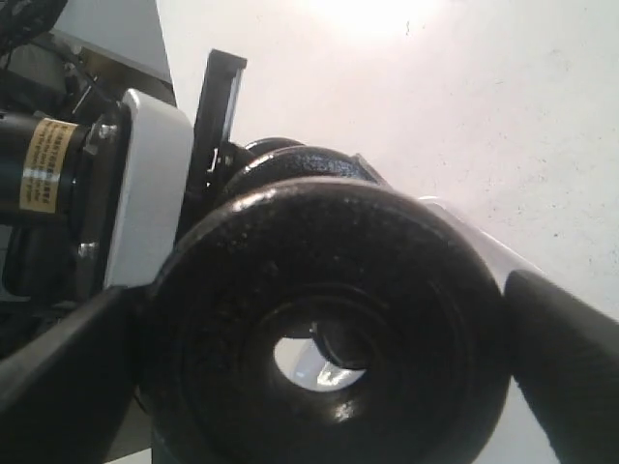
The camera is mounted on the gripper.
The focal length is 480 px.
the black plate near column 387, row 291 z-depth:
100 millimetres
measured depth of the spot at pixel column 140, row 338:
103 millimetres
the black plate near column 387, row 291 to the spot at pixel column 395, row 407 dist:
26 millimetres
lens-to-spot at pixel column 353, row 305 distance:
100 millimetres
